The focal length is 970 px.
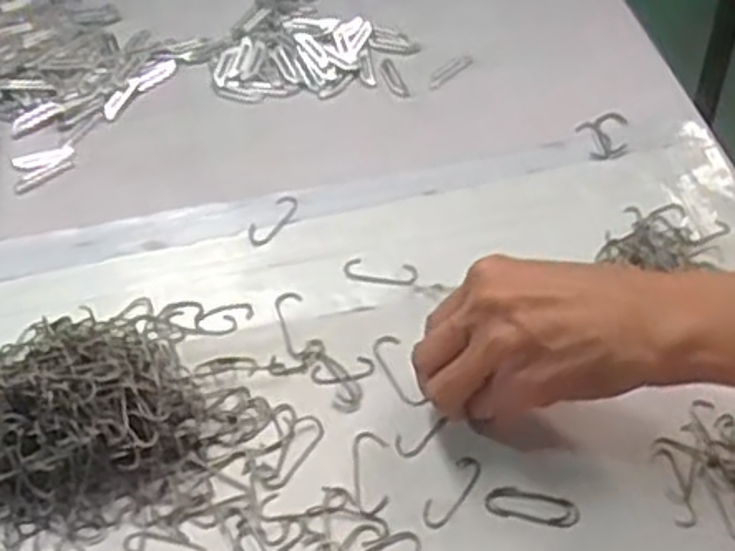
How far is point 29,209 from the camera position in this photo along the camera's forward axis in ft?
2.038

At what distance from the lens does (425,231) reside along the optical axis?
22.73 inches

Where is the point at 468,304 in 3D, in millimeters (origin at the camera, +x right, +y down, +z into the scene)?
(46, 13, 438)

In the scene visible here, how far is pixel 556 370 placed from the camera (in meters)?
0.421

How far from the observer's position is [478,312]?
42.8cm

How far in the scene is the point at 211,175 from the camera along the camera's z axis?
0.631 metres

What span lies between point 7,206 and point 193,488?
0.255 m

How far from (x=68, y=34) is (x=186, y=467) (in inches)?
15.91

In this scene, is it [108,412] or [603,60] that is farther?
[603,60]

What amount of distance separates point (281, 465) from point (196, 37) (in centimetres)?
36.8

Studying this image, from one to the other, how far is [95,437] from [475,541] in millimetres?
187

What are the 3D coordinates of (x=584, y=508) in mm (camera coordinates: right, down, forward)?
(103, 111, 457)

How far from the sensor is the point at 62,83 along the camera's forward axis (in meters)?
0.692

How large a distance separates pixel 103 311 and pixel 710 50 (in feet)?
4.328

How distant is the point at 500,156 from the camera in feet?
2.020

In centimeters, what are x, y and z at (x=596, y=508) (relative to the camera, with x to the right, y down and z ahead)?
(10.9, 11.0, 45.7)

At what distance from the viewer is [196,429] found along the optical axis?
1.629 feet

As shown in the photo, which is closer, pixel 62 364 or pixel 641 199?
pixel 62 364

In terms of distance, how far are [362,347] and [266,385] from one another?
5.6 cm

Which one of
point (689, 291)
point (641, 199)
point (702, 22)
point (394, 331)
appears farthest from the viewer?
point (702, 22)

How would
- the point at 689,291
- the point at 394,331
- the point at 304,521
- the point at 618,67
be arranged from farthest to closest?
1. the point at 618,67
2. the point at 394,331
3. the point at 304,521
4. the point at 689,291

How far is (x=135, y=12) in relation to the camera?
0.750 meters

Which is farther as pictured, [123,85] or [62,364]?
[123,85]
